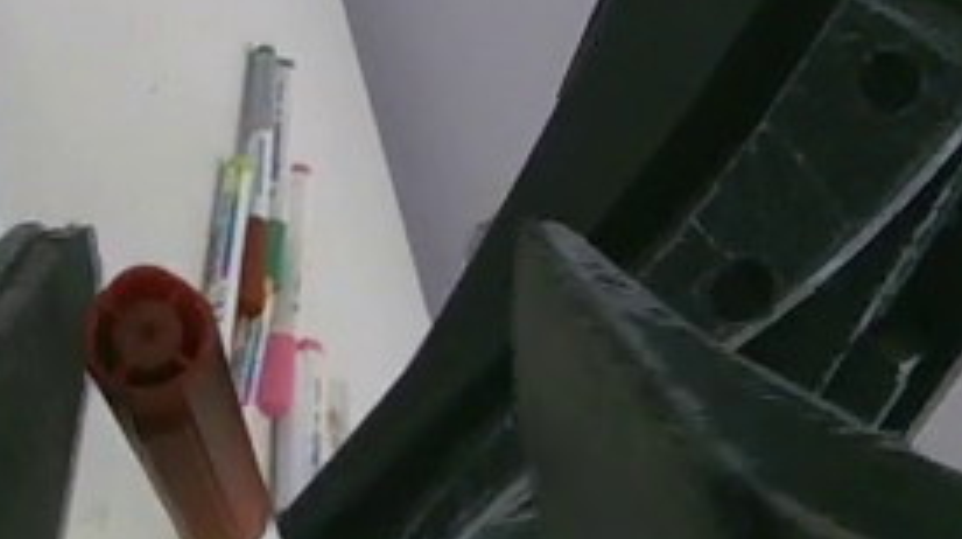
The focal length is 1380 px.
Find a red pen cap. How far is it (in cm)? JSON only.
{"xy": [159, 365], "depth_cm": 12.7}
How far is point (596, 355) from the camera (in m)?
0.102
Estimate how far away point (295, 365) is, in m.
0.515
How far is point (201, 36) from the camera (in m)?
0.529
